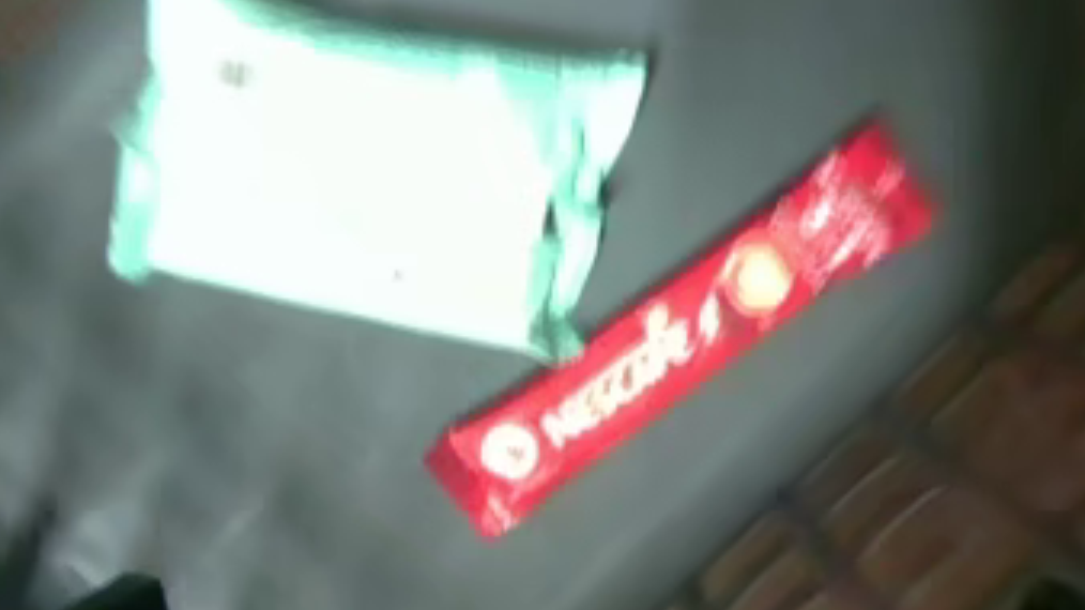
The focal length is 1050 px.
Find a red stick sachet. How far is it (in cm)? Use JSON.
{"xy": [852, 213], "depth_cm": 28.8}
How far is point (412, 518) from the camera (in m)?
0.298
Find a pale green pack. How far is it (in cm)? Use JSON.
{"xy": [367, 165], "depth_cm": 27.2}
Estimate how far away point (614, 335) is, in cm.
29.0
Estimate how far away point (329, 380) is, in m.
0.295
